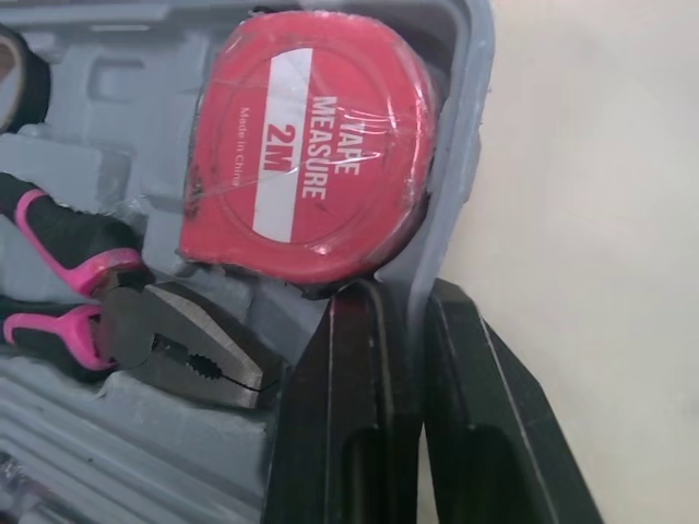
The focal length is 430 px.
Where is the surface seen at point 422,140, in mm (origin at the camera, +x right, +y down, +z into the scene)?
(14, -22, 82)

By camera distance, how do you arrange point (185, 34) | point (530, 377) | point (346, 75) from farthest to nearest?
1. point (185, 34)
2. point (346, 75)
3. point (530, 377)

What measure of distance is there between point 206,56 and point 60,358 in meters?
0.10

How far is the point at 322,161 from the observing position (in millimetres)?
86

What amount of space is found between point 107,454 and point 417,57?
124mm

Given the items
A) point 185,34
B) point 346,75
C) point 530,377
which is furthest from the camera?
point 185,34

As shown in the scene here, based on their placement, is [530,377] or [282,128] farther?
[282,128]

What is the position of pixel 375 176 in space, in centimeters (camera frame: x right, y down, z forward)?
(0.5, -1.6, 8.4)

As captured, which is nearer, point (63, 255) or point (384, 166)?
point (384, 166)

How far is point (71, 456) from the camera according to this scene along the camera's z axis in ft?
0.39

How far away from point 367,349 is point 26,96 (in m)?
0.15

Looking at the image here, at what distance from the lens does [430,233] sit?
83 mm

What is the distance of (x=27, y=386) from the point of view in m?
0.13

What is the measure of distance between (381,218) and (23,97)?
0.14 metres

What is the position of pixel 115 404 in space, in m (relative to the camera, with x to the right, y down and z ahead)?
(-0.063, 0.039, 0.115)

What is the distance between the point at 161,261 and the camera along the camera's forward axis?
11.4 centimetres

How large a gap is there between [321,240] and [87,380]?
88 millimetres

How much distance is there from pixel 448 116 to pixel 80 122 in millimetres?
120

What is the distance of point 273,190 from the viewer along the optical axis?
90 millimetres

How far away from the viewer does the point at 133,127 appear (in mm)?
127

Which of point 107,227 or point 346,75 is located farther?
point 107,227

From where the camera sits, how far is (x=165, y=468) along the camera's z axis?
107 mm

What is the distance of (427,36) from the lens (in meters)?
0.09
